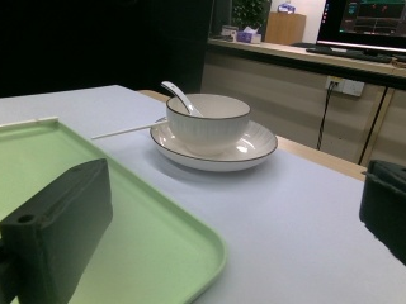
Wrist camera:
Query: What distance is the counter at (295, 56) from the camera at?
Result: ~1476 mm
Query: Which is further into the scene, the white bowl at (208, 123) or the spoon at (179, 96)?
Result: The spoon
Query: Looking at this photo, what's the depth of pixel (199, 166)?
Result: ~331 mm
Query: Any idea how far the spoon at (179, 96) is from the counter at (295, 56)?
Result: ~1287 mm
